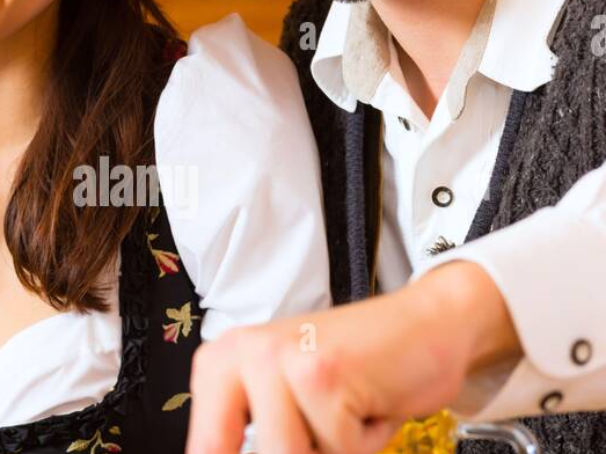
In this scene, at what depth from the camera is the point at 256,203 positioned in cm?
122

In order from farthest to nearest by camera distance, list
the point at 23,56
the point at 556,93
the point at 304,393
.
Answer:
the point at 23,56 > the point at 556,93 > the point at 304,393

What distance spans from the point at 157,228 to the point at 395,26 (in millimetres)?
270

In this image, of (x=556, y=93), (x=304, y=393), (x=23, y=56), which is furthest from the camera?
(x=23, y=56)

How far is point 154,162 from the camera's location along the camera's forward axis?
1329 mm

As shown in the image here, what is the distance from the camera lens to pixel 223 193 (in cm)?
122

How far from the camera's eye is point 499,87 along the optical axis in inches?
49.2

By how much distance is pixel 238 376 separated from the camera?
0.60 meters

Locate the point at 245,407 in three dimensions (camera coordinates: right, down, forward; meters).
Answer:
(-0.02, 0.07, 0.61)

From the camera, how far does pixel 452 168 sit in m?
1.25

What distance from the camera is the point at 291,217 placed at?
48.3 inches

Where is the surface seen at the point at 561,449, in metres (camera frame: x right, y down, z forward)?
(0.19, 0.16, 1.10)

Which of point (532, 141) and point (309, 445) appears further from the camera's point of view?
point (532, 141)

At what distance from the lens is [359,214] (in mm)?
1250

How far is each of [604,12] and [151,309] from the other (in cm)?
44

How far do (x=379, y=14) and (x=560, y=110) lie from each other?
0.25 m

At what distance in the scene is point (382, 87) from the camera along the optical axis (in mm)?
1275

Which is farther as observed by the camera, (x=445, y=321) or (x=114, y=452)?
(x=114, y=452)

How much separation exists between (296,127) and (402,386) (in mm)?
703

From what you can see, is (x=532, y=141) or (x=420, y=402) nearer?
(x=420, y=402)

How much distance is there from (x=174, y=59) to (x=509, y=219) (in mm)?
420

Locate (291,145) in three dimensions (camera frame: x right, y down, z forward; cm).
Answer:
(-1, -7, 126)

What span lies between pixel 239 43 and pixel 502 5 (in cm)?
24
